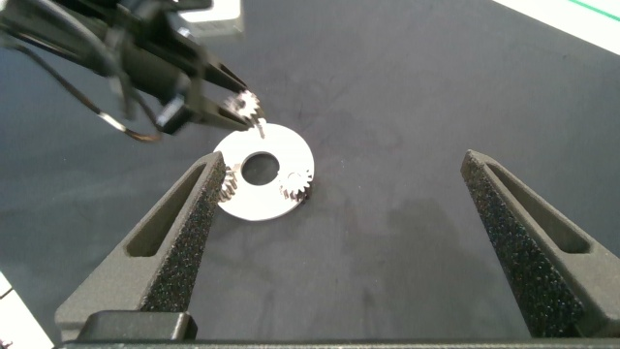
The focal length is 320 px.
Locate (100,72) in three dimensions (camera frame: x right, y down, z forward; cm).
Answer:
(-16.2, -7.8, 23.7)

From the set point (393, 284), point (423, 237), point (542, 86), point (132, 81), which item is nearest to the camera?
point (132, 81)

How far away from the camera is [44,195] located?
1.320ft

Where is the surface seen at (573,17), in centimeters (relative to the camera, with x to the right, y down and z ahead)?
(44.8, -27.1, 54.0)

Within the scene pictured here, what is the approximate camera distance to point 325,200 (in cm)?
39.4

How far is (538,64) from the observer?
49.3 centimetres

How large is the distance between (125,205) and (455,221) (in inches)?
16.17

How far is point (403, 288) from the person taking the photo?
0.348 m

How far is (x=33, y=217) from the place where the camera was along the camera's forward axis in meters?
0.390

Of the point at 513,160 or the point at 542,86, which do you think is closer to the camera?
the point at 513,160

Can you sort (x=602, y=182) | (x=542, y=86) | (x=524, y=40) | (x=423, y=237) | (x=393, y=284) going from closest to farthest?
(x=393, y=284) < (x=423, y=237) < (x=602, y=182) < (x=542, y=86) < (x=524, y=40)

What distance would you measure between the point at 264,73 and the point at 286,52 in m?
0.054

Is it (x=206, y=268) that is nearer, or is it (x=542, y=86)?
(x=206, y=268)

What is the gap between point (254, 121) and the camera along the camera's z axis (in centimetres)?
36.8

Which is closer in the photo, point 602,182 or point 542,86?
point 602,182

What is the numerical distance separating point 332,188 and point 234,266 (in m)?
0.150

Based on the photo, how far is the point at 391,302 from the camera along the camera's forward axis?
341 millimetres

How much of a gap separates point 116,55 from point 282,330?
0.293 meters

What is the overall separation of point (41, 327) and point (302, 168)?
0.333m

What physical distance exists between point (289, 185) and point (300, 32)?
29.5 cm

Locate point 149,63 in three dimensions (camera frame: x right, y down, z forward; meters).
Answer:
(-0.133, -0.090, 0.253)

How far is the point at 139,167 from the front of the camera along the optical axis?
419mm

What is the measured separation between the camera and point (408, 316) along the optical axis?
0.334m
